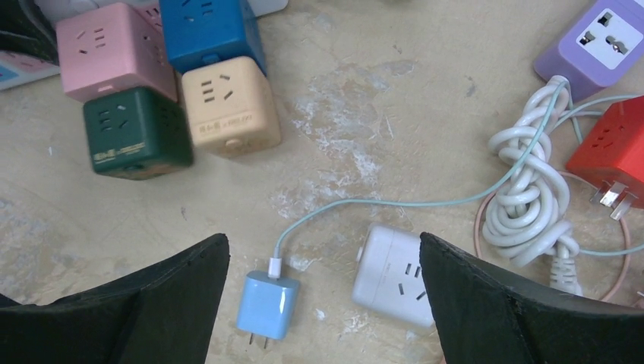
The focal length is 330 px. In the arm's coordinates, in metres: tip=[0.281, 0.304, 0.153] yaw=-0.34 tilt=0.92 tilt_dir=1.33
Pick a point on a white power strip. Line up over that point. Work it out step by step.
White power strip: pixel (389, 292)
Going straight down, the gripper lands at: (346, 232)
Offset right in the image ~ 0.033 m
Offset up in the image ~ -0.037 m
Image right, in the arm's axes = (cos(yaw), sin(yaw)) = (cos(-0.34), sin(-0.34)) = (0.943, -0.333)
Image up, in the arm's axes = (-sin(yaw), cos(yaw)) = (0.333, 0.943)
Move = offset right * image right + offset up * image up = 0.033 * (0.943, -0.333) + (-0.037) * (0.333, 0.943) = (0.019, -0.046) m
Target = tip + move = (0.281, 0.304) + (0.019, -0.046) = (0.300, 0.258) m
Distance to move = sqrt(0.019**2 + (-0.046)**2) = 0.050 m
Lined up already (within 0.02 m)? 0.050 >= 0.02, so no
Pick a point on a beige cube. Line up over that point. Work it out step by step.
Beige cube: pixel (233, 121)
Going straight down, the gripper lands at: (346, 232)
Offset right in the image ~ -0.074 m
Offset up in the image ~ 0.080 m
Image right, in the arm's axes = (cos(yaw), sin(yaw)) = (cos(-0.34), sin(-0.34)) = (0.943, -0.333)
Image up, in the arm's axes = (-sin(yaw), cos(yaw)) = (0.333, 0.943)
Move = offset right * image right + offset up * image up = -0.074 * (0.943, -0.333) + 0.080 * (0.333, 0.943) = (-0.043, 0.100) m
Target = tip + move = (0.281, 0.304) + (-0.043, 0.100) = (0.238, 0.404) m
Distance to move = sqrt((-0.043)**2 + 0.100**2) = 0.109 m
Lined up already (within 0.02 m)? 0.109 >= 0.02, so no
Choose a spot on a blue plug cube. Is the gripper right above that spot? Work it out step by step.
Blue plug cube: pixel (211, 29)
Going straight down, the gripper lands at: (346, 232)
Offset right in the image ~ -0.087 m
Offset up in the image ~ 0.144 m
Image right, in the arm's axes = (cos(yaw), sin(yaw)) = (cos(-0.34), sin(-0.34)) = (0.943, -0.333)
Image up, in the arm's axes = (-sin(yaw), cos(yaw)) = (0.333, 0.943)
Move = offset right * image right + offset up * image up = -0.087 * (0.943, -0.333) + 0.144 * (0.333, 0.943) = (-0.034, 0.165) m
Target = tip + move = (0.281, 0.304) + (-0.034, 0.165) = (0.247, 0.469) m
Distance to move = sqrt((-0.034)**2 + 0.165**2) = 0.168 m
Lined up (within 0.02 m)? 0.168 >= 0.02, so no
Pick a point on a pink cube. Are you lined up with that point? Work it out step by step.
Pink cube: pixel (110, 45)
Going straight down, the gripper lands at: (346, 232)
Offset right in the image ~ -0.164 m
Offset up in the image ~ 0.138 m
Image right, in the arm's axes = (cos(yaw), sin(yaw)) = (cos(-0.34), sin(-0.34)) = (0.943, -0.333)
Image up, in the arm's axes = (-sin(yaw), cos(yaw)) = (0.333, 0.943)
Move = offset right * image right + offset up * image up = -0.164 * (0.943, -0.333) + 0.138 * (0.333, 0.943) = (-0.109, 0.185) m
Target = tip + move = (0.281, 0.304) + (-0.109, 0.185) = (0.172, 0.489) m
Distance to move = sqrt((-0.109)**2 + 0.185**2) = 0.215 m
Lined up (within 0.02 m)? 0.215 >= 0.02, so no
